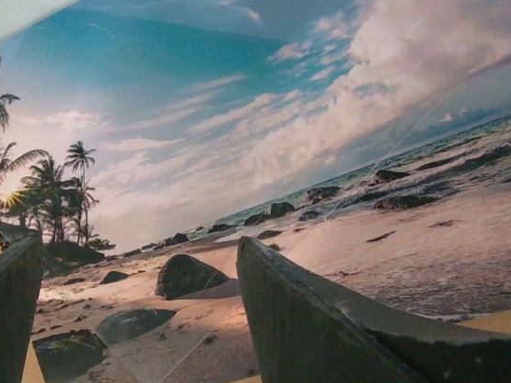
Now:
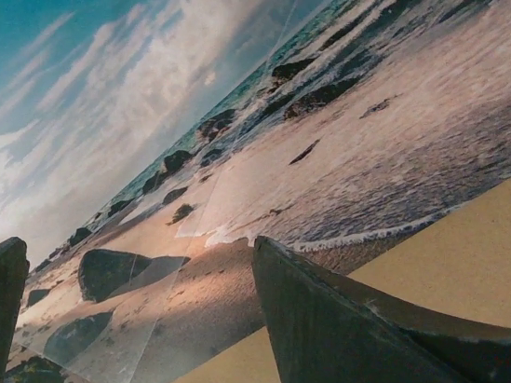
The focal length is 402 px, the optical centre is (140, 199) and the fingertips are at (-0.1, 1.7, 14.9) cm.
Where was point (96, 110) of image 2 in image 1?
[234, 149]
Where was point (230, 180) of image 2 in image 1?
[317, 238]
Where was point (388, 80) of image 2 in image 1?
[457, 208]
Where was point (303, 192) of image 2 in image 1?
[369, 266]
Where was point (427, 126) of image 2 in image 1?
[474, 249]
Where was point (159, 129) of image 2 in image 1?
[277, 181]
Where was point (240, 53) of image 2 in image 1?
[359, 151]
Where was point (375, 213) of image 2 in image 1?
[418, 300]
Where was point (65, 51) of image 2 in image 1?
[228, 100]
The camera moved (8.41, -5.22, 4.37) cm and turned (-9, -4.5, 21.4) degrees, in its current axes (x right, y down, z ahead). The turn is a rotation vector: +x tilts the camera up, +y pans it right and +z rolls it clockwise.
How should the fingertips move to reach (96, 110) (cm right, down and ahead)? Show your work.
Match in image 1: (234, 149)
Lens distortion: small
With the camera's turn undone = (234, 149) rotated by (9, 4.5, -21.4) degrees = (233, 43)
Parallax in x = 233 - 96 = 137 px
Pixels from centre = 233 - 140 = 93 px
Depth = (focal length · move right - pixels from centre · move ahead) / parallax = (402 · 8.41 - 93 · 4.37) / 137 = (3380.82 - 406.41) / 137 = 2974.41 / 137 = 21.7 cm
Right of the camera = (x - centre x) · depth / focal length = (96 - 140) · 21.7 / 402 = -2.4 cm
Down from the camera = (y - centre y) · depth / focal length = (110 - 199) · 21.7 / 402 = -4.8 cm
Offset = (right, down, depth) - fingertips = (-2.4, -4.8, 21.7) - (-0.1, 1.7, 14.9) = (-2.3, -6.5, 6.8) cm
Between the fingers? no
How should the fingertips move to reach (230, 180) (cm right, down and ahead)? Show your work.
Match in image 1: (317, 238)
Lens distortion: small
With the camera's turn undone = (317, 238) rotated by (9, 4.5, -21.4) degrees = (348, 100)
Parallax in x = 348 - 230 = 118 px
Pixels from centre = 348 - 140 = 208 px
Depth = (focal length · move right - pixels from centre · move ahead) / parallax = (402 · 8.41 - 208 · 4.37) / 118 = (3380.82 - 908.96) / 118 = 2471.86 / 118 = 20.9 cm
Right of the camera = (x - centre x) · depth / focal length = (230 - 140) · 20.9 / 402 = 4.7 cm
Down from the camera = (y - centre y) · depth / focal length = (180 - 199) · 20.9 / 402 = -1.0 cm
Offset = (right, down, depth) - fingertips = (4.7, -1.0, 20.9) - (-0.1, 1.7, 14.9) = (4.8, -2.7, 6.0) cm
Between the fingers? no
